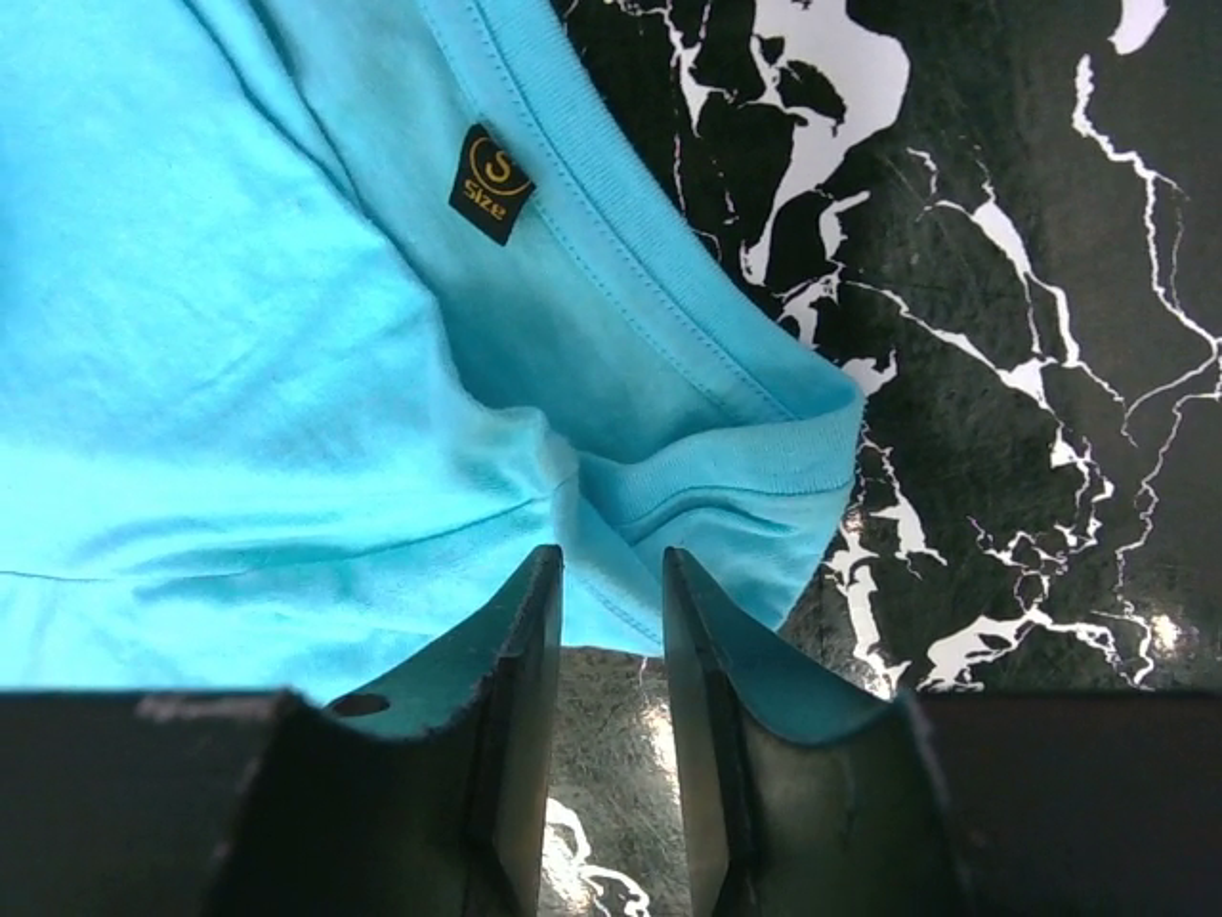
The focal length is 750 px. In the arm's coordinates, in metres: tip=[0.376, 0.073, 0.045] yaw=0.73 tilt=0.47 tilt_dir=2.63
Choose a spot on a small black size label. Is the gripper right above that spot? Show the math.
Small black size label: pixel (489, 191)
Spot straight below the gripper: (627, 508)
Offset right in the picture ≈ -0.026 m
Offset up in the picture ≈ 0.068 m
Picture right, in the arm's axes = (cos(yaw), sin(yaw)) = (cos(0.73), sin(0.73)) = (0.745, 0.667)
Picture up, in the arm's axes = (-sin(yaw), cos(yaw)) = (-0.667, 0.745)
Move = offset right × picture right + offset up × picture up = -0.026 × (0.745, 0.667) + 0.068 × (-0.667, 0.745) = (-0.065, 0.033) m
Target = tip + move = (0.376, 0.073) + (-0.065, 0.033) = (0.311, 0.106) m
Length of the move = √((-0.065)² + 0.033²) = 0.073 m
Lined up (within 0.02 m)? 0.073 ≥ 0.02, so no
